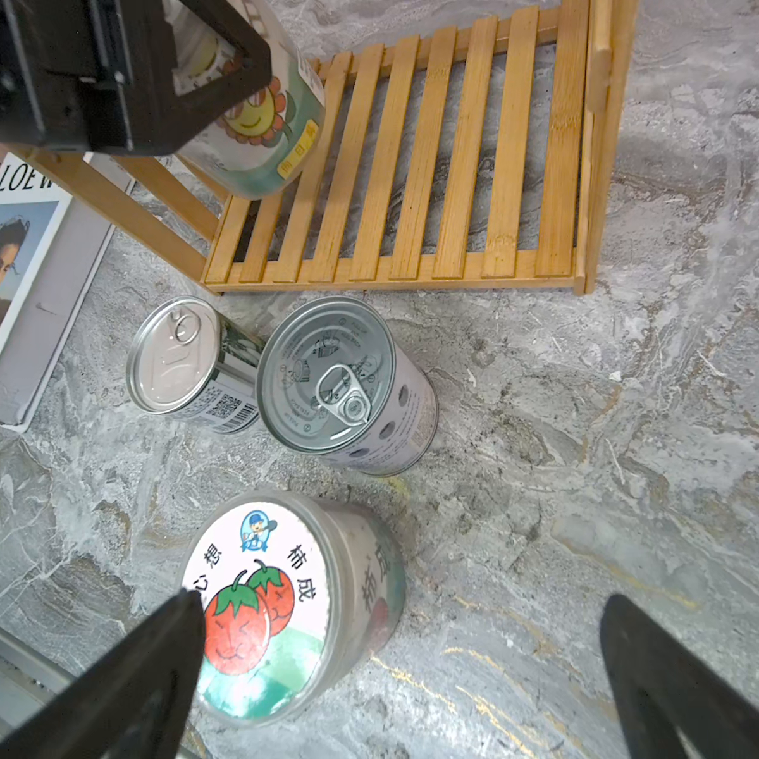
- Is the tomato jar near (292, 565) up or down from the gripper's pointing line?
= down
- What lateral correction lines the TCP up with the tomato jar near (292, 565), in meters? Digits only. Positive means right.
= -0.046
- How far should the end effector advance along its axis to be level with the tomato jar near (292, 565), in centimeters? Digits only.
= 6.1
